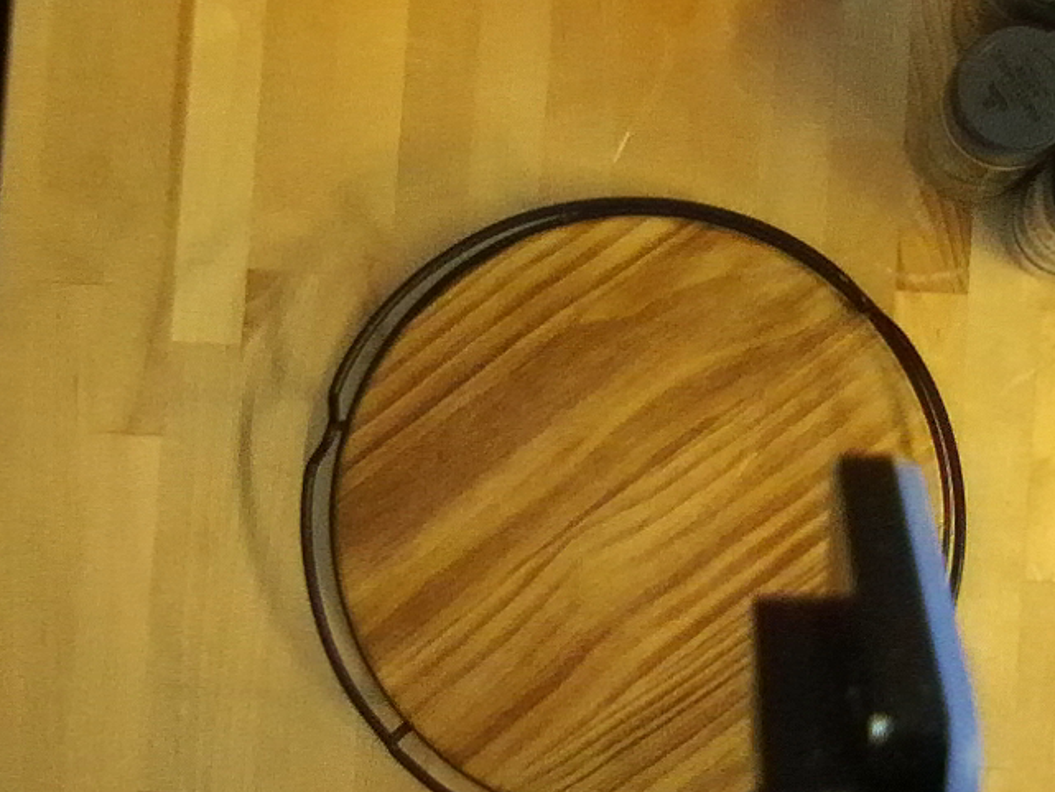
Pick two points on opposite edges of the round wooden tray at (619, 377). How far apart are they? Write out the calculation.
Actual span: about 24.5 cm
Edge pixels: (384, 740), (834, 266)
Apparent span = sqrt((834 - 384)^2 + (740 - 266)^2) = 654 px
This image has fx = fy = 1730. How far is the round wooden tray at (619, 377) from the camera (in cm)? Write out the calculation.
Depth = focal length * actual span / apparent span = 1730 * 24.5 / 654 = 64.8 cm
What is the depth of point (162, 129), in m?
0.680
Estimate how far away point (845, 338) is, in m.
0.648
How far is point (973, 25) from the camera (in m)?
0.628
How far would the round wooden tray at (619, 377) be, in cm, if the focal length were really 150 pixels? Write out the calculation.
Depth = focal length * actual span / apparent span = 150 * 24.5 / 654 = 5.6 cm
